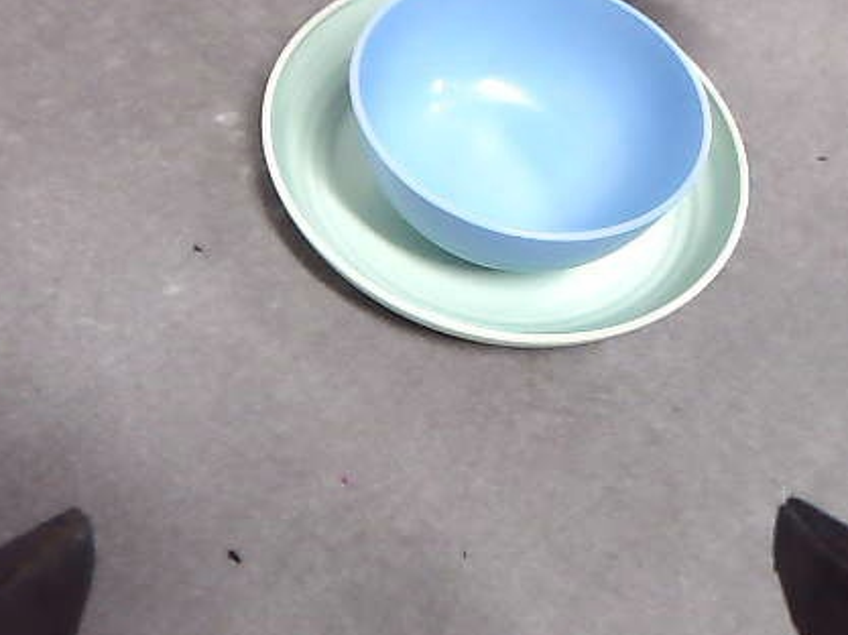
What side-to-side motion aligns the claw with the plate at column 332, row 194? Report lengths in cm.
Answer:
4.3cm to the left, more or less.
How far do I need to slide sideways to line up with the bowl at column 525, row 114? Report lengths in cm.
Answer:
Something like 3.7cm to the right.
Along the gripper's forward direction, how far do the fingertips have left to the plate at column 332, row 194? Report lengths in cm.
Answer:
25.3cm in the pointing direction.
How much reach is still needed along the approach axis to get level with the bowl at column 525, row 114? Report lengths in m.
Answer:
0.302m or so.
